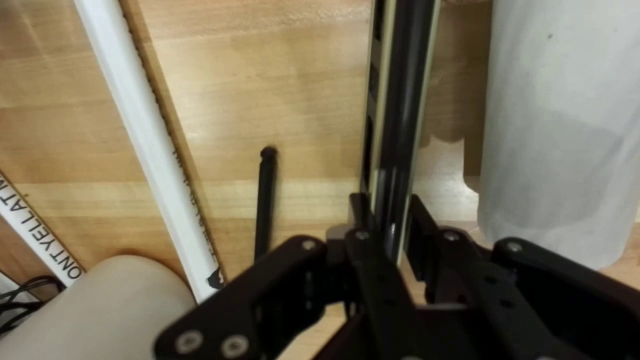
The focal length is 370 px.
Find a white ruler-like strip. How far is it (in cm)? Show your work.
Location: (150, 144)
Opposite edges: (135, 152), (170, 138)
Span in the image = sqrt((170 - 135)^2 + (152 - 138)^2) = 38 px
True span ≈ 2.1 cm
Depth = focal length * true span / span in the image = 370 * 2.1 / 38 = 20.4 cm
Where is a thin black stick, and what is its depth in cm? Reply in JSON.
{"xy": [266, 199], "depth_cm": 21.1}
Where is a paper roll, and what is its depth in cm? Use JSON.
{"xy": [565, 134], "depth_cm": 11.5}
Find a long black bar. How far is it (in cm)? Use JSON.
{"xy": [400, 115], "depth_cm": 12.6}
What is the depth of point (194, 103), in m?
0.201
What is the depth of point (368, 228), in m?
0.132
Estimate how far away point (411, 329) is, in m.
0.076
